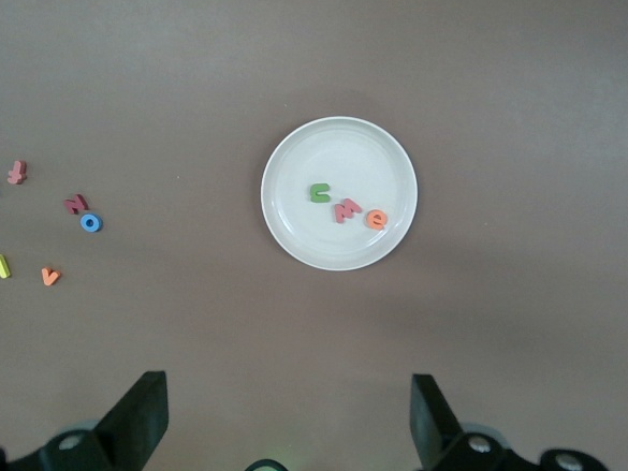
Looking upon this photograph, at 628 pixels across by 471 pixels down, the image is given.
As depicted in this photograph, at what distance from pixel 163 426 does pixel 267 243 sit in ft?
1.402

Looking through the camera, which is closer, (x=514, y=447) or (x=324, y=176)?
(x=324, y=176)

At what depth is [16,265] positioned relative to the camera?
598 millimetres

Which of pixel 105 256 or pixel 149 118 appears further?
pixel 105 256

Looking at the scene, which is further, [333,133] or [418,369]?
[418,369]

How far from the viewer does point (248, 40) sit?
50.7 cm

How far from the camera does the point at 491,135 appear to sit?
52.3cm

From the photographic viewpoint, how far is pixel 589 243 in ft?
1.815

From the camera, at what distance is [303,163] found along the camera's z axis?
1.755 ft

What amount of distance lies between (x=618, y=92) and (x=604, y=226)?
0.172 meters

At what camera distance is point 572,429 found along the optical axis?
628 millimetres

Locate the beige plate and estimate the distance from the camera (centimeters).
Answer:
(285, 225), 55.3 centimeters

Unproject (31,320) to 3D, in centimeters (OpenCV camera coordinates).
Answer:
(-42.1, 12.7, 62.1)

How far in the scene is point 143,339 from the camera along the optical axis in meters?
0.622

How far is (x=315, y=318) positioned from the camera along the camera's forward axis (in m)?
0.600

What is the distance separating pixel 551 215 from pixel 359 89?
1.000ft

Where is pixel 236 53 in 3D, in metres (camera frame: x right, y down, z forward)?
(-0.095, -0.226, 0.511)

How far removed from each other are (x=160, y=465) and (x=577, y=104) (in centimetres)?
81.2
